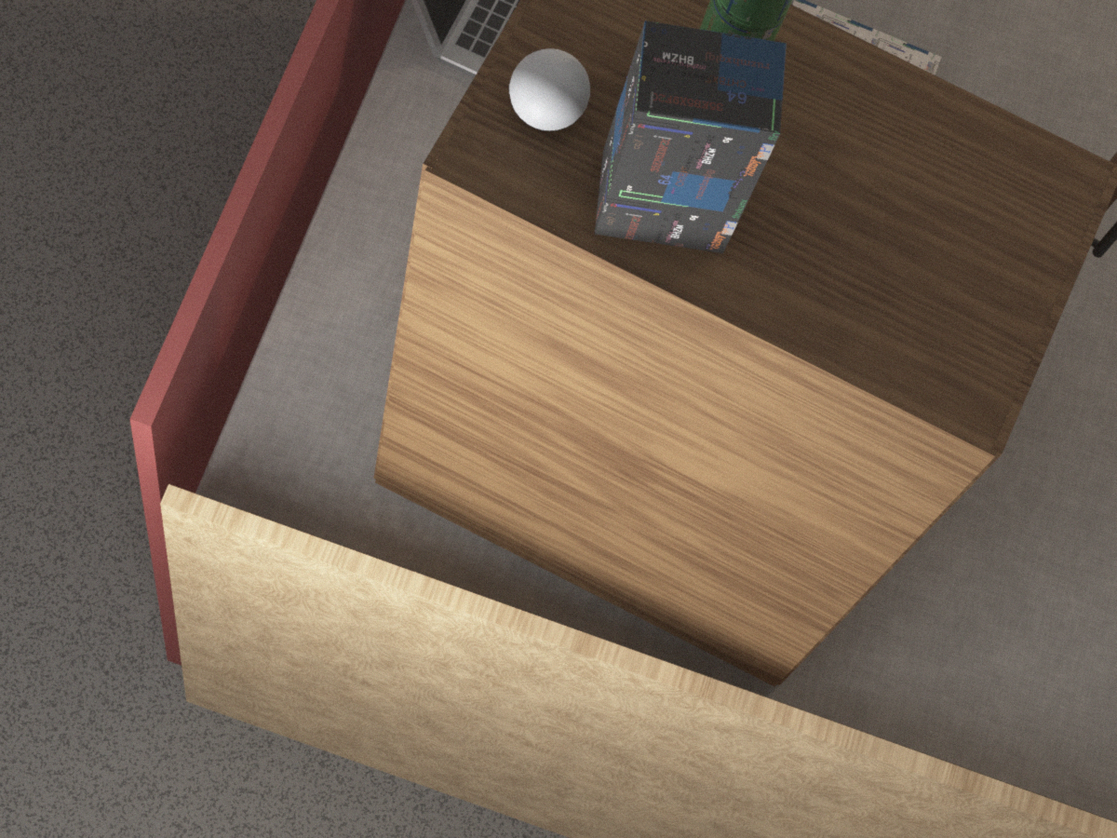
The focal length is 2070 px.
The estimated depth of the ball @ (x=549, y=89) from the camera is 1.43 meters.
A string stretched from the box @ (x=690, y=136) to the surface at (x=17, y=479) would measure 1.62 meters.
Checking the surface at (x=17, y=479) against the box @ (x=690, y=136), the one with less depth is the box @ (x=690, y=136).
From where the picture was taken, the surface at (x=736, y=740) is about 2.01 meters away.
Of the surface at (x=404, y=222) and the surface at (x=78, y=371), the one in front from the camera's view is the surface at (x=404, y=222).
